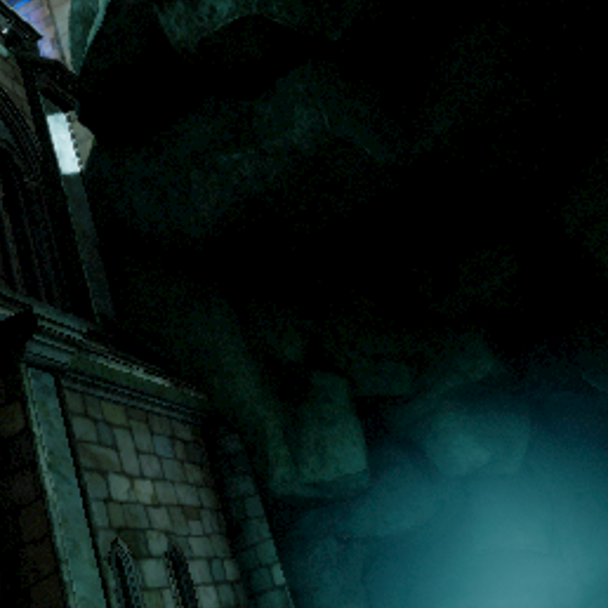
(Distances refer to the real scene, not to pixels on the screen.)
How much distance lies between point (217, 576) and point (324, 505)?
2443 mm

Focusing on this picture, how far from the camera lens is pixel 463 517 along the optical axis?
51.4 feet

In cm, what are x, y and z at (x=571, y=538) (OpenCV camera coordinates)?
(579, 513, 1530)

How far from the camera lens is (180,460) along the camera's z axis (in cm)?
1041

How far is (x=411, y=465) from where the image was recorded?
13523 millimetres

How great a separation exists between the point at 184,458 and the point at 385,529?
3.83m

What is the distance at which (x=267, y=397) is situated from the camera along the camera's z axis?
11510 millimetres

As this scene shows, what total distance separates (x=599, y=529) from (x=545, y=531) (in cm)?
168

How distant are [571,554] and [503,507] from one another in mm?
1847

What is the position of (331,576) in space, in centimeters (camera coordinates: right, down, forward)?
(47, 425, 1165)

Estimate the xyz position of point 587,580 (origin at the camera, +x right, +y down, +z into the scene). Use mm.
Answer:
(6146, 6070, 15192)

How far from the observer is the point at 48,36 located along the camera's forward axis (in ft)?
65.9

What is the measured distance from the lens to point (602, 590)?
15639mm

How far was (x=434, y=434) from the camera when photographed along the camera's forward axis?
41.5ft

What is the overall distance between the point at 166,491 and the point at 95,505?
137 centimetres

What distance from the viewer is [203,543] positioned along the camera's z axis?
9.92 m

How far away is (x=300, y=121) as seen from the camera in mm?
9660
